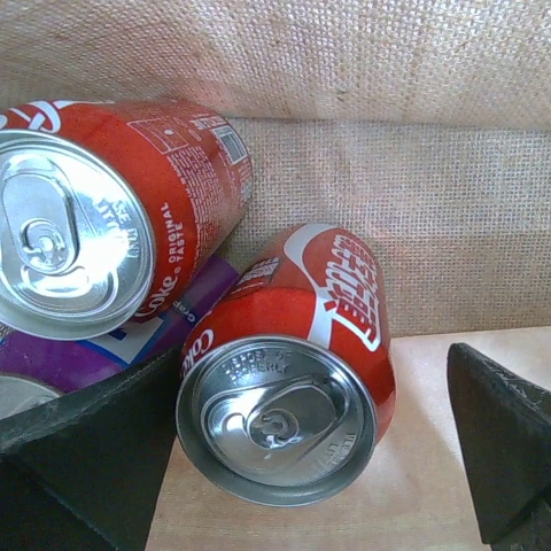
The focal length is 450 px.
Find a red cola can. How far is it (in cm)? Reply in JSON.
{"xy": [103, 201], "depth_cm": 10.4}
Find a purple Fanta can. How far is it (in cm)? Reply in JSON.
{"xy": [66, 364], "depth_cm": 12.5}
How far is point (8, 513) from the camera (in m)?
0.067
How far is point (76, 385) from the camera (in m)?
0.124
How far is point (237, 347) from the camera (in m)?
0.109
